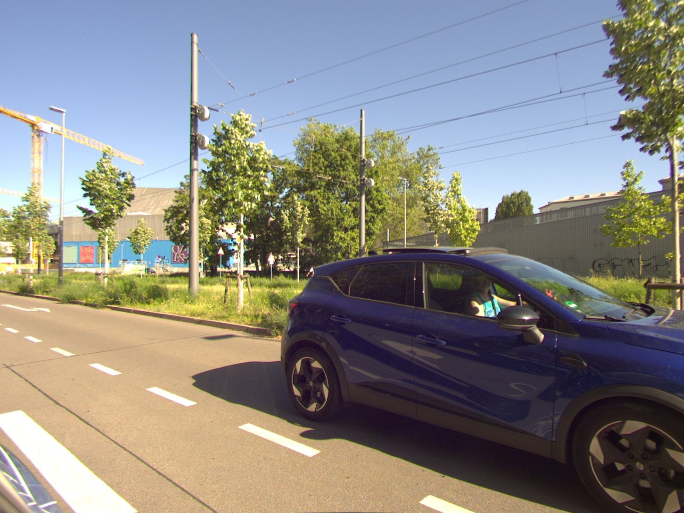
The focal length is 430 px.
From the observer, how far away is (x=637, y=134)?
6045 millimetres

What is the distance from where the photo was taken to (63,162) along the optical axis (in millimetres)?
20925

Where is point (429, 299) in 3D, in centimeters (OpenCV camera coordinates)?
(89, 42, 434)

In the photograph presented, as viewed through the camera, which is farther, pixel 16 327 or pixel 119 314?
pixel 119 314

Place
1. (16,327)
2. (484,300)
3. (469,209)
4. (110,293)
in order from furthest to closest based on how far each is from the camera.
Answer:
1. (469,209)
2. (110,293)
3. (16,327)
4. (484,300)

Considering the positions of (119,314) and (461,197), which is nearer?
(119,314)

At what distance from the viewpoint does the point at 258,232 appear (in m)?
52.3

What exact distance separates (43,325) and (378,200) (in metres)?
36.5

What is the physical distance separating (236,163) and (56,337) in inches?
224

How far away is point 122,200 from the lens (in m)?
18.5

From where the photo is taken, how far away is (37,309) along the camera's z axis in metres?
15.6

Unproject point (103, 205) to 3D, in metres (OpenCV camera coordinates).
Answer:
(-10.10, -2.10, 18.31)

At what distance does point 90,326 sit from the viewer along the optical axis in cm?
1087

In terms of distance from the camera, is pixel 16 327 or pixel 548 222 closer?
pixel 16 327

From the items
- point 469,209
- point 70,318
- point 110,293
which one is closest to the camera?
point 70,318

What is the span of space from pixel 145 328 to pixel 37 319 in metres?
4.77

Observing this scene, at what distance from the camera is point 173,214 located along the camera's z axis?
5644cm

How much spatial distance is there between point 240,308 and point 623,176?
87.3 feet

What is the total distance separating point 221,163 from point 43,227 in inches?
818

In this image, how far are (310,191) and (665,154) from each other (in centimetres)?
4229

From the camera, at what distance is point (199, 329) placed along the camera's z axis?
10028mm

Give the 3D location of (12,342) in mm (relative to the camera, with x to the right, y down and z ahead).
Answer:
(-6712, 1696, 8848)

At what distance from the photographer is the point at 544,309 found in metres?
3.16
